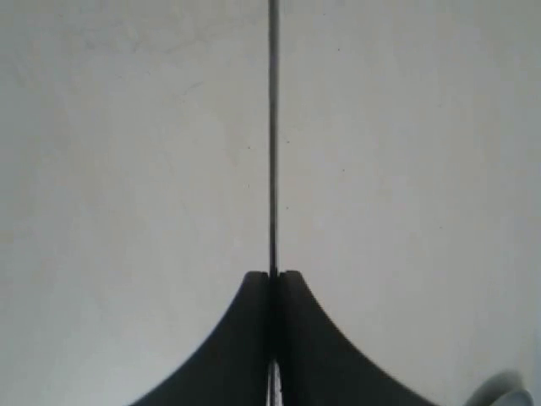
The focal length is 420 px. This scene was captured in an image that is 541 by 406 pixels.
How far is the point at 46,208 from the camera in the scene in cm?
18.5

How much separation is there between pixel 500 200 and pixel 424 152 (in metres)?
0.139

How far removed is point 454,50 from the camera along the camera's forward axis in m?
0.321

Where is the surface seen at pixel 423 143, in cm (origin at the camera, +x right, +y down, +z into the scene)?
(12.0, -3.4, 32.5)

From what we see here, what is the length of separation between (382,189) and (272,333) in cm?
22.3

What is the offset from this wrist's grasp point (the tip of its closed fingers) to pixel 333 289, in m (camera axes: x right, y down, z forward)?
(0.045, 0.040, 0.182)

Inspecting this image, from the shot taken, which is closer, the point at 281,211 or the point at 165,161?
the point at 165,161

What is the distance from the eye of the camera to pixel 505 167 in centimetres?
40.1

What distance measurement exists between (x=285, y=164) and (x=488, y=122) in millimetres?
219

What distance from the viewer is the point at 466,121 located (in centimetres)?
34.9

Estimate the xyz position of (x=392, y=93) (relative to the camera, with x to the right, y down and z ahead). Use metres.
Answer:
(0.087, -0.066, 0.293)

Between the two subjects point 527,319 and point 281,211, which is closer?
point 281,211

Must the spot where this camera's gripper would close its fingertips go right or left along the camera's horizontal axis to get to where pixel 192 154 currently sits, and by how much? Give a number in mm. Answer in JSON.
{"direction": "left", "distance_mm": 42}

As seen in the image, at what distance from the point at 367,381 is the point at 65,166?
0.165 meters

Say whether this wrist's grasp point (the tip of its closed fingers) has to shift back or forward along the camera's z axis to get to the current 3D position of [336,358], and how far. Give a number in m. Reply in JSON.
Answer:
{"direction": "back", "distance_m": 0.046}

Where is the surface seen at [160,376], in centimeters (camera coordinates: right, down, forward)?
(-6.1, 10.7, 23.7)

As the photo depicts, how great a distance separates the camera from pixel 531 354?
1.768ft

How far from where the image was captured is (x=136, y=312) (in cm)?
22.0

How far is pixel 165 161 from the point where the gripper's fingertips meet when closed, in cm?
11.5

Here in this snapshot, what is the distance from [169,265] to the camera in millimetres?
225

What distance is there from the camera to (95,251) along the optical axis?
20.1cm

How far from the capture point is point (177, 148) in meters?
0.213

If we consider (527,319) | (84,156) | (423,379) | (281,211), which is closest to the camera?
(84,156)

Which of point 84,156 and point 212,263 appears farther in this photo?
point 212,263

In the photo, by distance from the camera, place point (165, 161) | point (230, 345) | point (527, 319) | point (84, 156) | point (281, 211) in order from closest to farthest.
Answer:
point (230, 345) < point (84, 156) < point (165, 161) < point (281, 211) < point (527, 319)

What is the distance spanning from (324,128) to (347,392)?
0.704 feet

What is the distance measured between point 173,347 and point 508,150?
34.7 cm
